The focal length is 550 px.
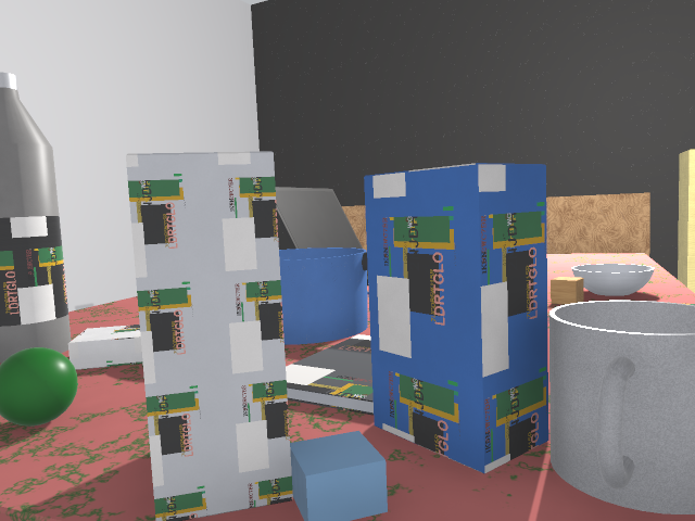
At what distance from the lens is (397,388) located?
1.165ft

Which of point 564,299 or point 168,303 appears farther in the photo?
point 564,299

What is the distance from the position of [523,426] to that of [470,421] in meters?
0.039

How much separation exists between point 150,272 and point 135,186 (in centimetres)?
4.1

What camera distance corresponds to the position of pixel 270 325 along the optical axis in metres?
0.275

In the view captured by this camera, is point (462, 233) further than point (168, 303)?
Yes

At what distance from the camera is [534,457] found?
12.71 inches

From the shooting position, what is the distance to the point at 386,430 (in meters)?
0.369

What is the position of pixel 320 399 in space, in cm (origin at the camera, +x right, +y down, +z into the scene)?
(-2.0, 10.7, 42.4)

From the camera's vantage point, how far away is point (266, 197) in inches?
10.62

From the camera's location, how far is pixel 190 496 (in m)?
0.272

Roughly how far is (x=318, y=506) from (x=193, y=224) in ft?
0.479

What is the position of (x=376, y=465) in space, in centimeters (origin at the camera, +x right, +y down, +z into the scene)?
(1.4, 10.0, 26.8)

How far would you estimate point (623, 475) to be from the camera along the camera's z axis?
0.241m

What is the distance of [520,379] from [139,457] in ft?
0.784

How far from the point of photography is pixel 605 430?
23.4 centimetres

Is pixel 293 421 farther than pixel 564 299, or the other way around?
pixel 564 299
